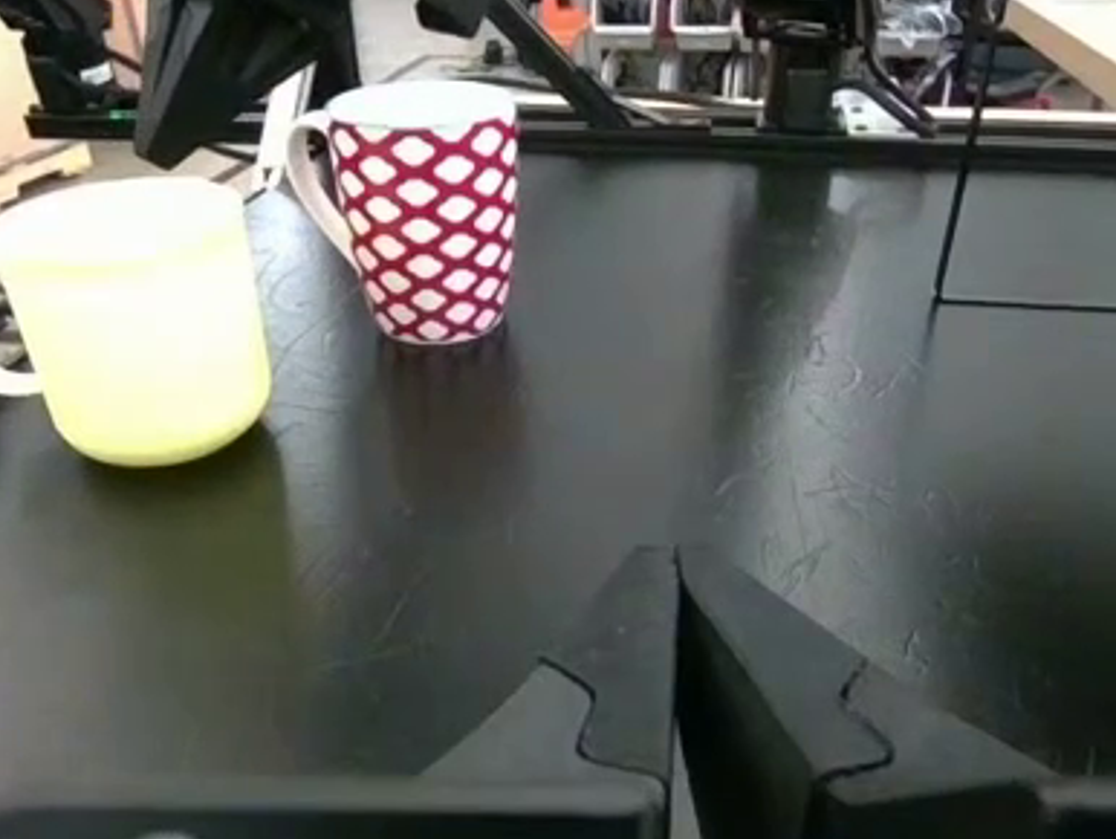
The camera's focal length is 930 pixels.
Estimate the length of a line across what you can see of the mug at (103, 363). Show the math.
True size ≈ 10.8 cm
Endpoints: (70, 188), (122, 464)
Size in pixels = √((122 - 70)² + (464 - 188)²) = 281 px
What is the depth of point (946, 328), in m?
0.466
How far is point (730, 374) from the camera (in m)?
0.428
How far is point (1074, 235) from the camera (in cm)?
57.4
